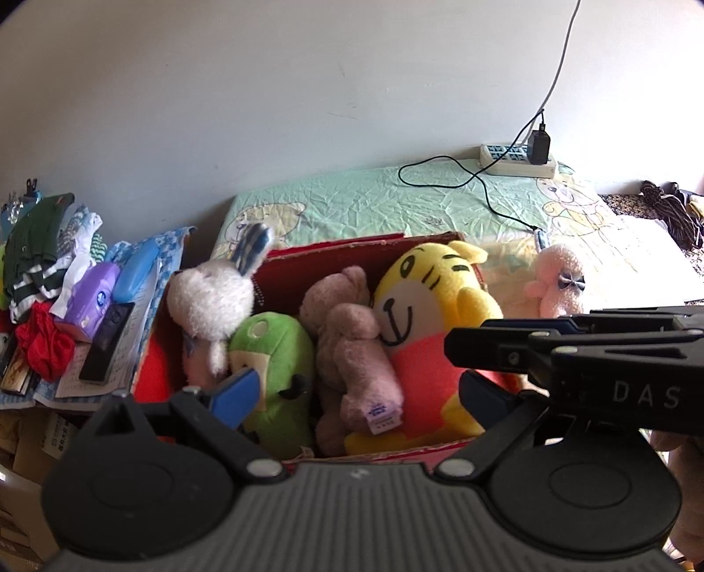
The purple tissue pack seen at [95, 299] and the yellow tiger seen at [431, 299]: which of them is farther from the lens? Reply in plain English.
As for the purple tissue pack seen at [95, 299] and the yellow tiger seen at [431, 299], the farther away is the purple tissue pack.
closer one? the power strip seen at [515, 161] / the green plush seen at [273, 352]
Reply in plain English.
Comparing how far the power strip seen at [515, 161] and the green plush seen at [273, 352] are from the camera, the nearer is the green plush.
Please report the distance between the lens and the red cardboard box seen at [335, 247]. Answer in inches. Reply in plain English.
Relative to the camera, the red cardboard box seen at [335, 247] sits at a depth of 11.5 in.
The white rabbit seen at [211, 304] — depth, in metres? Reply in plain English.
The distance from the camera to the white rabbit seen at [211, 304] is 0.236 m.
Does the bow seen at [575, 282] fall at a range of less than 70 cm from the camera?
yes
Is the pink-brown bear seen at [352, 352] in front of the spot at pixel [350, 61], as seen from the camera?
yes
